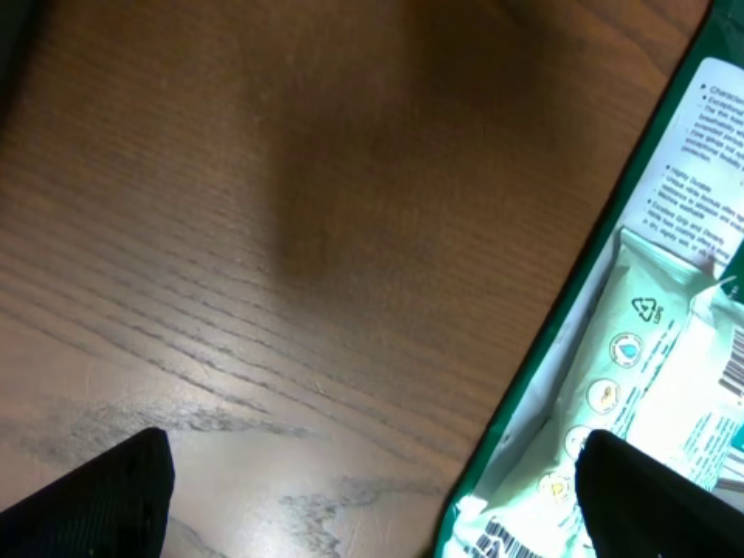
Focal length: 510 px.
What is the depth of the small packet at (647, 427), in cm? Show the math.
Actual size ≈ 7.1 cm
Edge pixels: (562, 384), (722, 466)
Apparent size = √((722 − 562)² + (466 − 384)²) = 180 px
Depth = focal length × actual size / apparent size = 510 × 7.1 / 180 = 20.1 cm
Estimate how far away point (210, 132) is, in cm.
18.9
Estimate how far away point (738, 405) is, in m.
0.191
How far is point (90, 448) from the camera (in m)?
0.198
